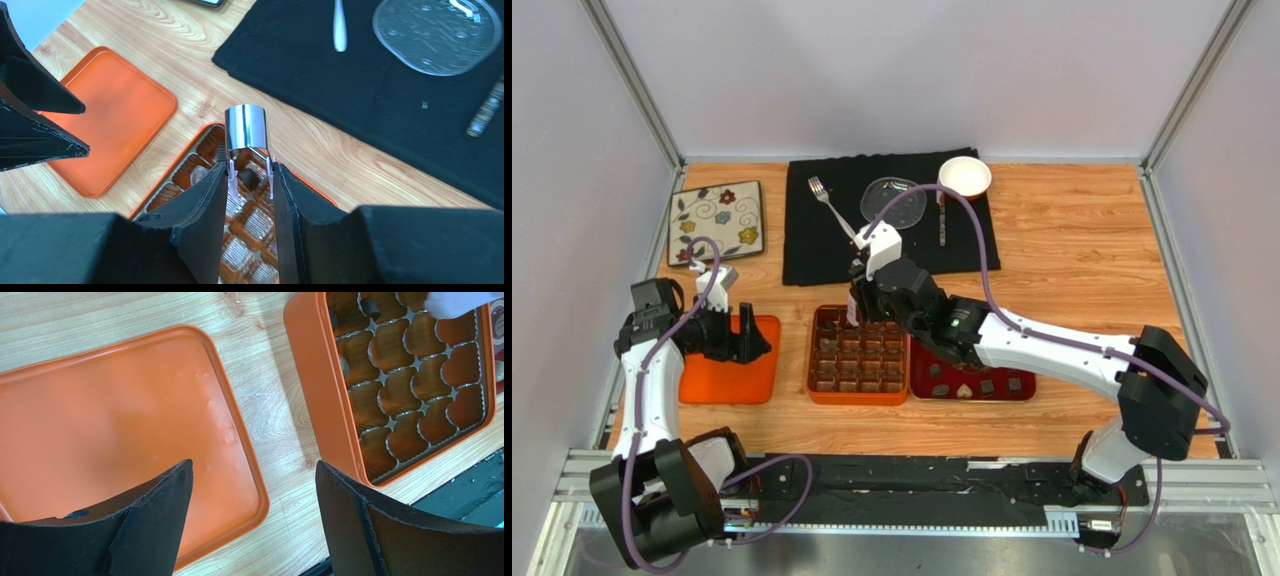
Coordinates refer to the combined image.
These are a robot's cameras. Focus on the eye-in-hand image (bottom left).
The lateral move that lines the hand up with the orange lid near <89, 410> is 0.12 meters left.
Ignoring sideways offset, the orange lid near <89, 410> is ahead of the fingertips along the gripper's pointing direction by 0.05 meters.
